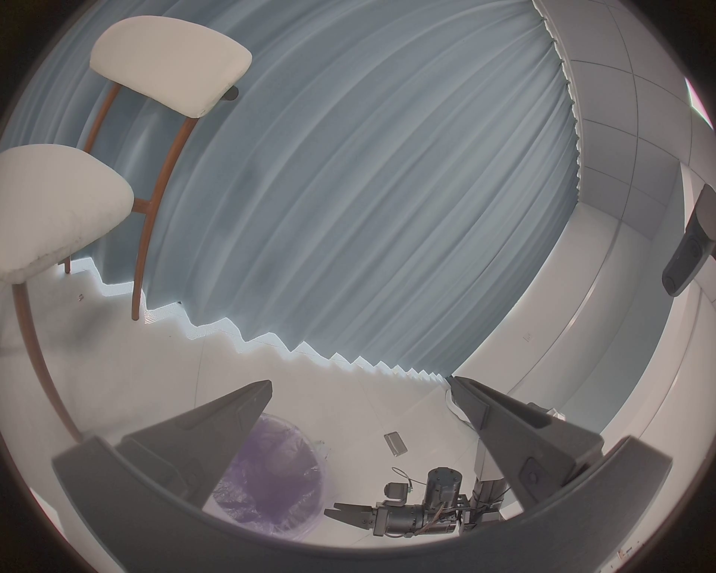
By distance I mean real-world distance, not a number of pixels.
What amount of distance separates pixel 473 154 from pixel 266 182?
0.896m

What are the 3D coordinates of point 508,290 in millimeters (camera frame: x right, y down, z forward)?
(1342, 28, 1445)

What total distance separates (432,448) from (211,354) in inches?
46.34

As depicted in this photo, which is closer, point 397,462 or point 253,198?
point 253,198

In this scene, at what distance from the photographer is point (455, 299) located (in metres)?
1.193

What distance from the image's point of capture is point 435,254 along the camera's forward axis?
36.91 inches

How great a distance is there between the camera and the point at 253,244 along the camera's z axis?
1.832ft

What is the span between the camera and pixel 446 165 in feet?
2.181

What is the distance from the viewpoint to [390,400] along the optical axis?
40.67 inches

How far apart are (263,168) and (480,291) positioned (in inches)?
58.62

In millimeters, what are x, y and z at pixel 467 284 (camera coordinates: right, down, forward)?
(733, -19, 1174)

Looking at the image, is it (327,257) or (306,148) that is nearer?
(306,148)

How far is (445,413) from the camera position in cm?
127.6

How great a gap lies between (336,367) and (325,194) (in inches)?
32.88

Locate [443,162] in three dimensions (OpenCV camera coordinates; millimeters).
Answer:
(349, -504, 660)

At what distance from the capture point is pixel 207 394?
0.432 m

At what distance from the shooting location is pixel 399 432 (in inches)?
32.56

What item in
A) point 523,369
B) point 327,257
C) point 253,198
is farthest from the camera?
point 523,369

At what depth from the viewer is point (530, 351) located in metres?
1.438

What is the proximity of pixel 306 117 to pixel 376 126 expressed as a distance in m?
0.226

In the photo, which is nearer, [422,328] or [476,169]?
[476,169]

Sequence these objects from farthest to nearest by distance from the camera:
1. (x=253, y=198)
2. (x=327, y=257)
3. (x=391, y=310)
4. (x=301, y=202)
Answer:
(x=391, y=310), (x=327, y=257), (x=301, y=202), (x=253, y=198)

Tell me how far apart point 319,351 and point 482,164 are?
1235 millimetres
